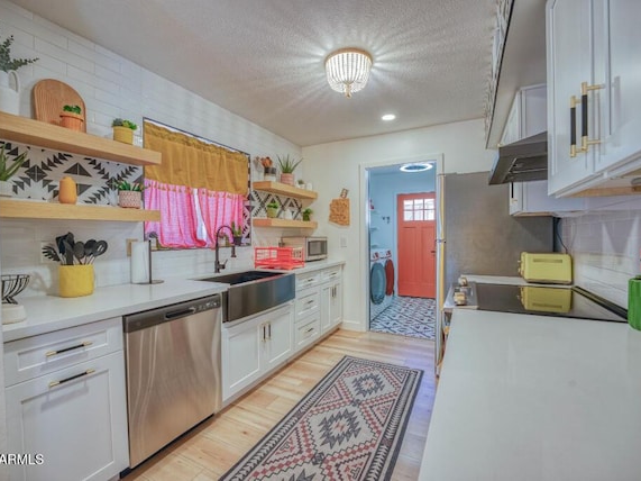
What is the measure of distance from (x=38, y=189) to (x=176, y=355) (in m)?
1.18

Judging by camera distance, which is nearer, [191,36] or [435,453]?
[435,453]

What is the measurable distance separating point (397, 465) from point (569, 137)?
171 centimetres

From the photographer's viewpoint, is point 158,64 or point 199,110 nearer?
point 158,64

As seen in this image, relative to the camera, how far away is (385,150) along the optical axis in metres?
3.67

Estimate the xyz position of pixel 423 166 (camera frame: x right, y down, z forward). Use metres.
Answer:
(1.66, -1.18, 4.86)

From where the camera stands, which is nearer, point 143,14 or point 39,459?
point 39,459

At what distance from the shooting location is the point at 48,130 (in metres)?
1.49

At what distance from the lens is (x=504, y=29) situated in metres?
1.30

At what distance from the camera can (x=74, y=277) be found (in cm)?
162

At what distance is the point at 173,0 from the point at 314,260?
8.53ft

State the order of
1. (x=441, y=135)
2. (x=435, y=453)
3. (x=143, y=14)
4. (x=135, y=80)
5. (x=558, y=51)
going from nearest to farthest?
(x=435, y=453) < (x=558, y=51) < (x=143, y=14) < (x=135, y=80) < (x=441, y=135)

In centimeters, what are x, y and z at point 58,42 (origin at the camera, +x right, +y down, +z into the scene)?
(-151, -114, 173)

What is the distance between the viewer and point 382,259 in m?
4.84

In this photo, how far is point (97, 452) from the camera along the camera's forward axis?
1.36m

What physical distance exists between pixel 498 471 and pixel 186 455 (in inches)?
71.2

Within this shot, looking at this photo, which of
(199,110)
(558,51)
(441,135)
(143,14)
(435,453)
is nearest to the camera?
(435,453)

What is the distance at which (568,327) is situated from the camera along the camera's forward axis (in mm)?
1240

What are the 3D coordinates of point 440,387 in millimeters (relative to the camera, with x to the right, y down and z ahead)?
(300, 366, 754)

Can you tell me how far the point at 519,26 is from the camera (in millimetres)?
1240

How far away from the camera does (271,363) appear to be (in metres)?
2.51

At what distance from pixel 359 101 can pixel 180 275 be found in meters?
2.16

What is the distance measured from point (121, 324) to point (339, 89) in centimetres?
194
